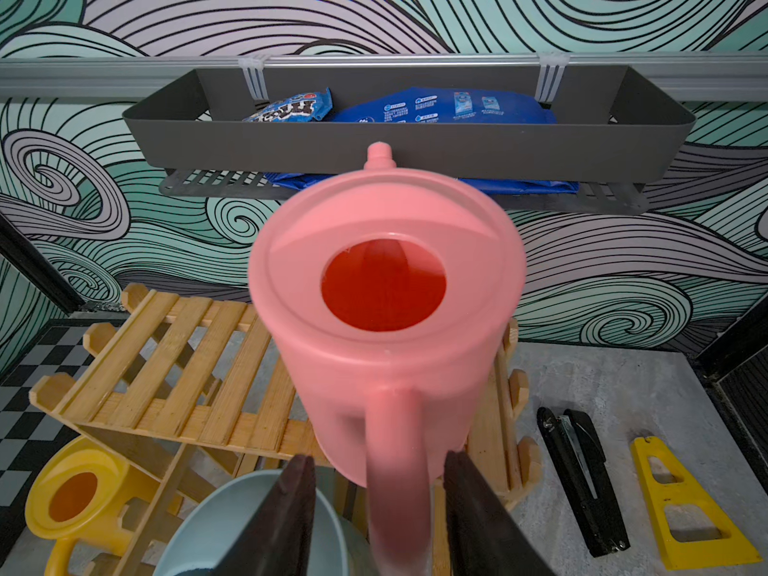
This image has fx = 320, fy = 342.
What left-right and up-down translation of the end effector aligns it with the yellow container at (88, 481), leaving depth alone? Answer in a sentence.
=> Before approaching the yellow container at (88, 481), the arm must first move 30.1 centimeters to the left and 23.5 centimeters down.
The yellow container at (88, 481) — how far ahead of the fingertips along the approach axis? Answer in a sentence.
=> The fingertips would come level with the yellow container at (88, 481) after a forward move of 15.2 centimeters.
